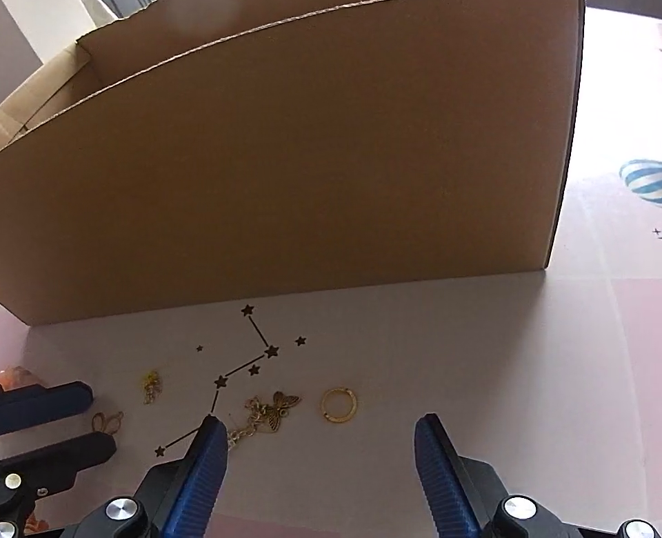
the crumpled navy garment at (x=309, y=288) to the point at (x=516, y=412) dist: not in the image
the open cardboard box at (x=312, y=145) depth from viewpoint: 0.117 m
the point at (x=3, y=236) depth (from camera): 0.153 m
